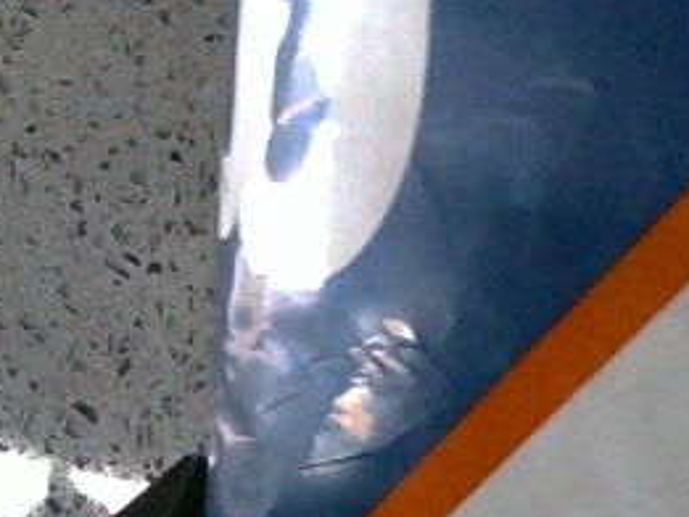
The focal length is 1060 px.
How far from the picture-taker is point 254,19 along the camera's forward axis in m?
0.083

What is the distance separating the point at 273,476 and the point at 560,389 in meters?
0.024

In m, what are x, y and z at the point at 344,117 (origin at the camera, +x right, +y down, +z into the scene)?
(0.000, -0.010, 0.078)

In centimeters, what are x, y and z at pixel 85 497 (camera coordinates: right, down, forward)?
(-3.9, 3.6, 16.6)

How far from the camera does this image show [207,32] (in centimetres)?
14.5

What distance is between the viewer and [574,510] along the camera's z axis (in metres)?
0.075

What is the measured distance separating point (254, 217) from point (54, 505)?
101mm

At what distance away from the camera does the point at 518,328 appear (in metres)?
0.074

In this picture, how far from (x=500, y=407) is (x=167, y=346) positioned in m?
0.088

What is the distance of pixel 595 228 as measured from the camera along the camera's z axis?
0.072 meters

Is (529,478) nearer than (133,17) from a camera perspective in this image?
Yes

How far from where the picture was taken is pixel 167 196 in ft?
0.498

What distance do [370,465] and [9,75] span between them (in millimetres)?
102

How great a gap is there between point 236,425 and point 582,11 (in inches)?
1.65

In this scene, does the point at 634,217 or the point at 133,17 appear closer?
the point at 634,217

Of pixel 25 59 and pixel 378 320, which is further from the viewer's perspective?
pixel 25 59

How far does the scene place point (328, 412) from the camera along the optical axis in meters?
0.080

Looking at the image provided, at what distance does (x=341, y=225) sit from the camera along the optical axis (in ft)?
0.258

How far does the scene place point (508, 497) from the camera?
0.250 ft

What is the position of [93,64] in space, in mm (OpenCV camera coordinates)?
(-34, -27, 153)
